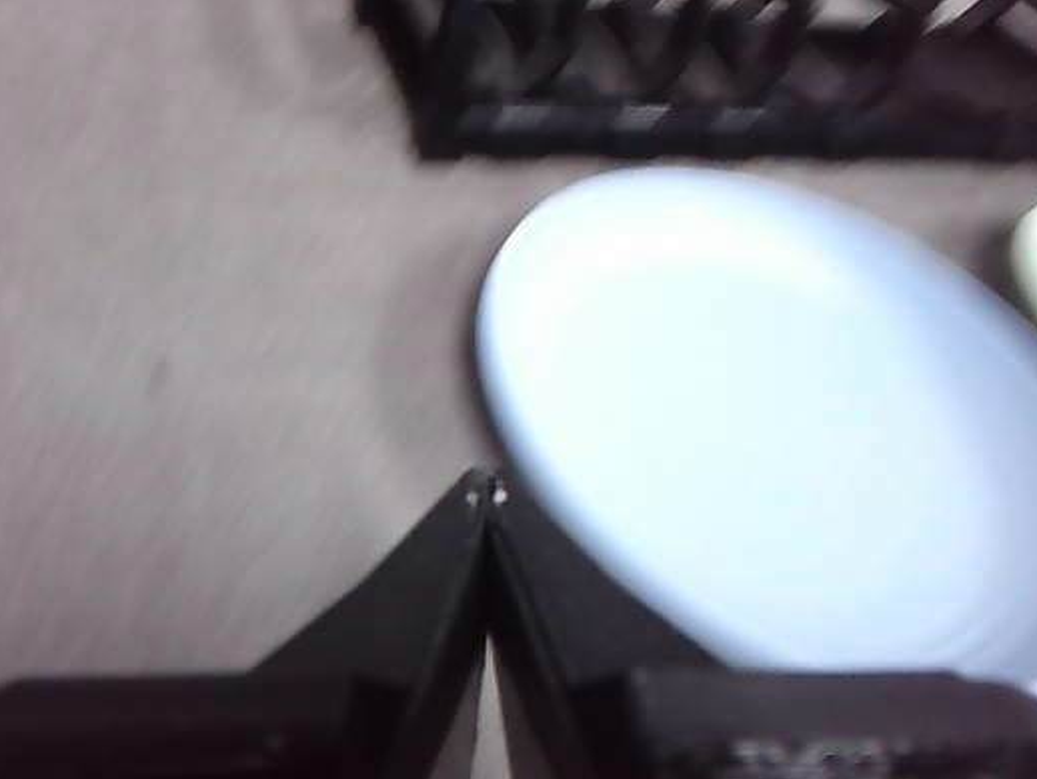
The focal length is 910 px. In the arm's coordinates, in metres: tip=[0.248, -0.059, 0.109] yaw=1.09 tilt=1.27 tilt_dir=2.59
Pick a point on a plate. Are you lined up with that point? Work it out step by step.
Plate: at (783, 419)
Going straight down, the gripper lands at: (384, 777)
Error right in the picture ≈ 0.117 m
Error up in the picture ≈ 0.121 m
Picture right, in the arm's axes = (cos(yaw), sin(yaw)) = (cos(1.09), sin(1.09)) = (0.462, 0.887)
Picture up, in the arm's axes = (-sin(yaw), cos(yaw)) = (-0.887, 0.462)
Move = error right × picture right + error up × picture up = 0.117 × (0.462, 0.887) + 0.121 × (-0.887, 0.462) = (-0.053, 0.160) m
Goal = tip + move = (0.248, -0.059) + (-0.053, 0.160) = (0.195, 0.101) m
Distance to move = √((-0.053)² + 0.160²) = 0.169 m
Lined up (within 0.02 m)? 0.169 ≥ 0.02, so no
